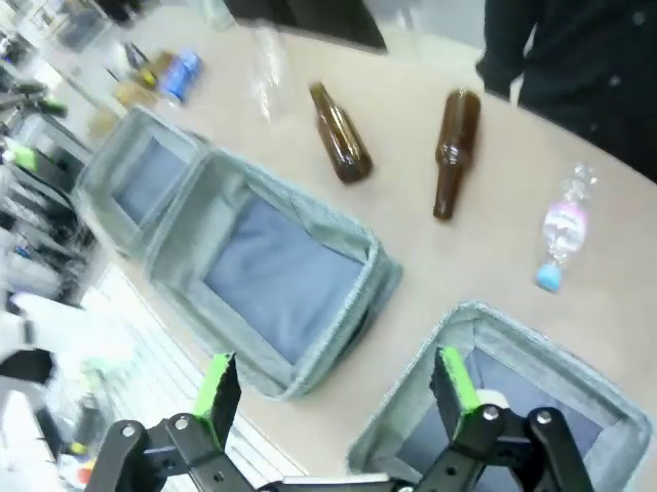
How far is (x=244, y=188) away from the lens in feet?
1.840

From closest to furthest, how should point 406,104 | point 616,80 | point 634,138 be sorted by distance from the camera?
point 616,80, point 634,138, point 406,104

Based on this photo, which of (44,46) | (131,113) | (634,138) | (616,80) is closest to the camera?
(616,80)

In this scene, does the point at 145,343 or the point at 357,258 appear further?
the point at 145,343

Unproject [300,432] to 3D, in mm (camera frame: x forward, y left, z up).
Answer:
(439, 36, -229)

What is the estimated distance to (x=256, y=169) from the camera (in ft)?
1.484

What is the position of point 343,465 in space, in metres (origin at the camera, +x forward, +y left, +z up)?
(0.406, -0.019, -0.262)

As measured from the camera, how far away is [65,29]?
1.459 metres

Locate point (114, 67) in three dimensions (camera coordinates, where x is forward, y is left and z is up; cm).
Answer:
(247.2, 181.4, 159.4)

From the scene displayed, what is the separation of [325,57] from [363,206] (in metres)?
0.341

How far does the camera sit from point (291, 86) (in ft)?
2.113

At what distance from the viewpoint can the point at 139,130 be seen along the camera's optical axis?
698mm

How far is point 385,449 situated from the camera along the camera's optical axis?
0.386 meters

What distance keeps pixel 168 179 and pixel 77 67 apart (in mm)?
1503

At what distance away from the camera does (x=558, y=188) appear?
0.431m

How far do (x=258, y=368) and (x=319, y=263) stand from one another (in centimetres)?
16.4

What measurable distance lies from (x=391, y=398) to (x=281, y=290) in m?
0.228

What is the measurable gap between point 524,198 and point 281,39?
59.9cm

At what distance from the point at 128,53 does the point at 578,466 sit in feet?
10.989

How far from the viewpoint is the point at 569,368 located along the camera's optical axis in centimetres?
30.6

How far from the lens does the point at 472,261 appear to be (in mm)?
441

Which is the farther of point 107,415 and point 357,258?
point 107,415

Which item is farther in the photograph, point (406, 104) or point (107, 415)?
point (107, 415)
